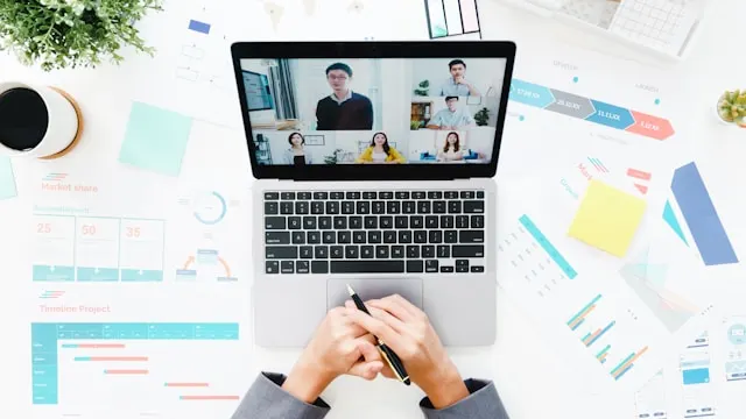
larger item between the pen @ x=382, y=346 and the laptop keyboard ... laptop keyboard
width (the silver laptop @ x=374, y=179) (centimeters) ... 31.2
the spacebar key @ x=367, y=267 distance from viewpoint (centimeters) ... 93.8
the spacebar key @ x=367, y=267 longest dimension (centimeters) ... 8.9
